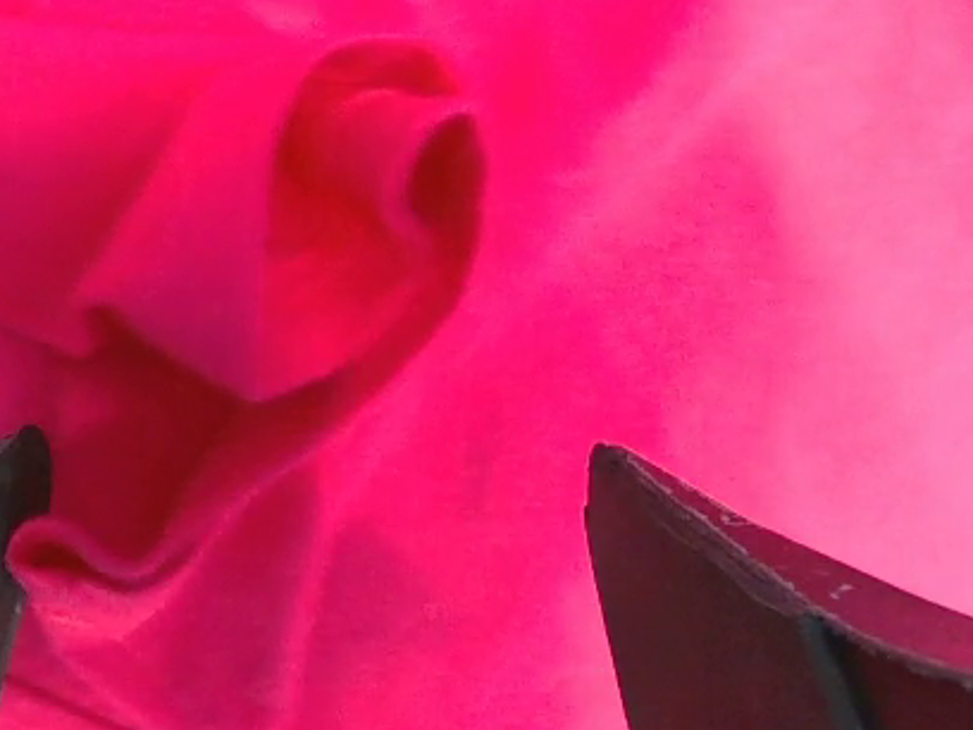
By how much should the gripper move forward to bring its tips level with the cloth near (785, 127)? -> Only counting the approach direction, the cloth near (785, 127) is forward of the fingertip plane by 7.9 centimetres.
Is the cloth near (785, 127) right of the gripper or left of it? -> From the hand's current position, the cloth near (785, 127) is to the right.
